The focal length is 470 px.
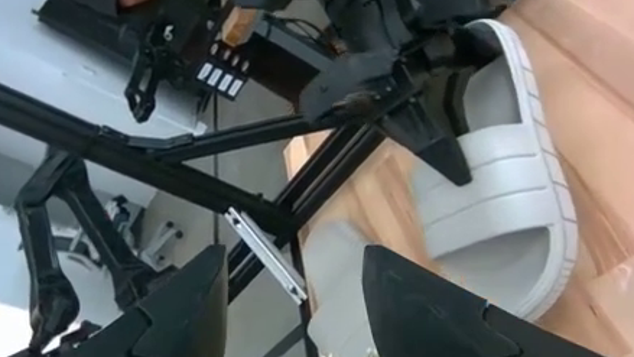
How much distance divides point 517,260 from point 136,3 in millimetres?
1654

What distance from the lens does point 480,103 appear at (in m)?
0.35

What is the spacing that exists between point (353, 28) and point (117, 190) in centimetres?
419.8

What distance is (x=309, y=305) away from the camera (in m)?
0.57

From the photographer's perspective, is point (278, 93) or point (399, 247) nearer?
point (399, 247)

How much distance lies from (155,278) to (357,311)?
0.41 metres

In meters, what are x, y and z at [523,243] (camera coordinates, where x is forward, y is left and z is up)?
(0.354, -0.146, -0.047)

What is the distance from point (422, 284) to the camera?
0.09m

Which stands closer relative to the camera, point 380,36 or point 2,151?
point 380,36

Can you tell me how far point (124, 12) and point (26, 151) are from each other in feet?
10.43

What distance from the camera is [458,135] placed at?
33.1 centimetres

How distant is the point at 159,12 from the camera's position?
1.68 meters

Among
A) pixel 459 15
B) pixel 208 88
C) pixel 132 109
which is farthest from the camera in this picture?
pixel 208 88

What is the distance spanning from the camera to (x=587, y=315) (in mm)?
325

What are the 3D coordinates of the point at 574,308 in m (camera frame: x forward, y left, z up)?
(0.333, -0.170, -0.087)

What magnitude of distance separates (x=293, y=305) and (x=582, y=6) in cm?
43.4

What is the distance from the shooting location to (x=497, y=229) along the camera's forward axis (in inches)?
12.32

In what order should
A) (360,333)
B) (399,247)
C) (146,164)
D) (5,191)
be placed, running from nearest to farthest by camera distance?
(360,333) < (399,247) < (146,164) < (5,191)

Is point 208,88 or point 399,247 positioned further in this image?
point 208,88

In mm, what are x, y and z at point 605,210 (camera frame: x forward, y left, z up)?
(343, -195, -22)

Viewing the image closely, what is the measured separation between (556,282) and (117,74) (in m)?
4.40

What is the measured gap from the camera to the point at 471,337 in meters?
0.07

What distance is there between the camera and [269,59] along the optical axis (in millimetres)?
1707
